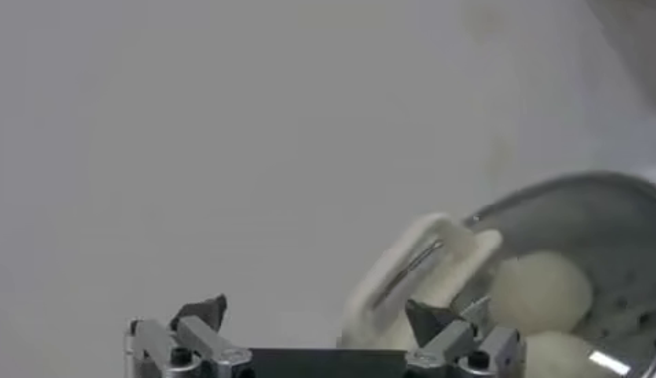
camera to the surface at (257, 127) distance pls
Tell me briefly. The depth is 65.5 centimetres.
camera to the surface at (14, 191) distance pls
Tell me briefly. The depth is 57.1 centimetres.
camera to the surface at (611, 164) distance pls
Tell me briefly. The depth is 79.4 centimetres.
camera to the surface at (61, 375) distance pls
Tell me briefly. The depth is 57.9 centimetres.
